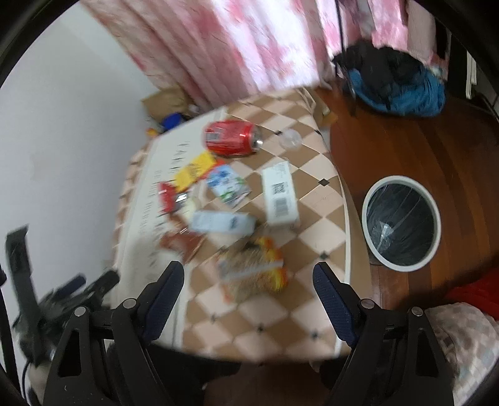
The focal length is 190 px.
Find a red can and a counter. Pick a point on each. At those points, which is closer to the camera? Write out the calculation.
Red can: at (232, 137), depth ~ 32.8 cm
Counter: at (281, 315), depth ~ 24.9 cm
Comparison: 24.9 < 32.8
Closer: counter
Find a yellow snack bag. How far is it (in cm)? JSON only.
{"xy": [253, 269], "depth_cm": 27.4}
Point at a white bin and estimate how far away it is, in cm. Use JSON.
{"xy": [402, 219], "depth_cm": 47.1}
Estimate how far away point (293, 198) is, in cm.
29.4
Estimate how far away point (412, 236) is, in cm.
42.3
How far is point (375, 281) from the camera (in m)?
0.54
